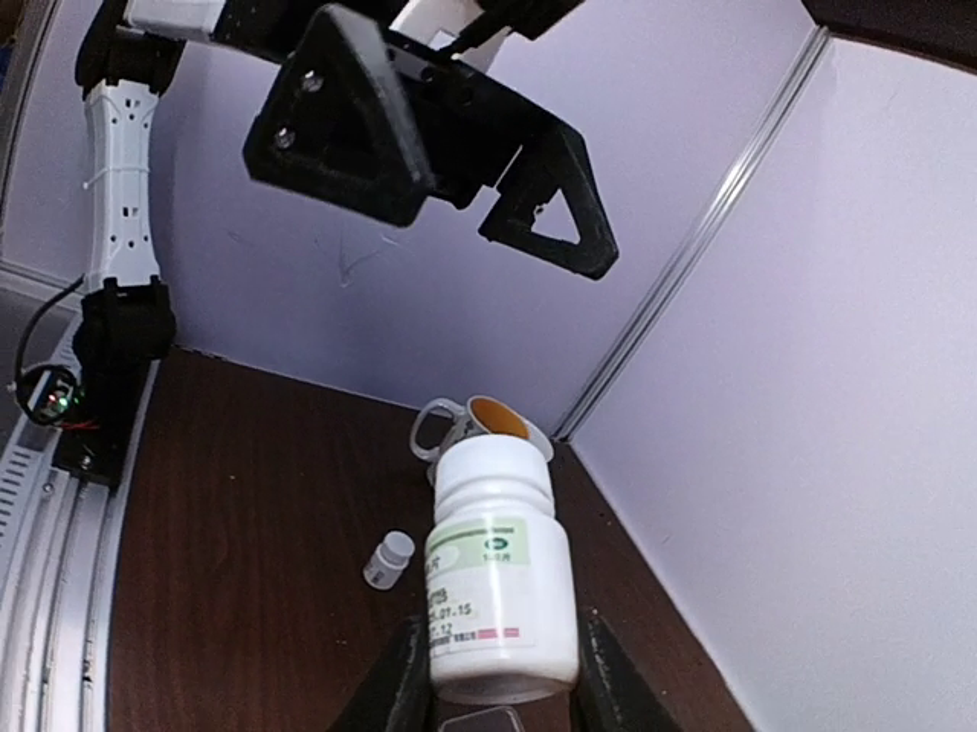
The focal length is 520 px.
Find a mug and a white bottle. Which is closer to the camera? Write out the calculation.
Mug: pixel (483, 415), depth ~ 64.0 cm
White bottle: pixel (496, 568), depth ~ 8.3 cm
Compare the depths: 8.3 < 64.0
Closer: white bottle
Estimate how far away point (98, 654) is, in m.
0.249
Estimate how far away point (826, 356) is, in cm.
63.7
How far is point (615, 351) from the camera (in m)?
0.948
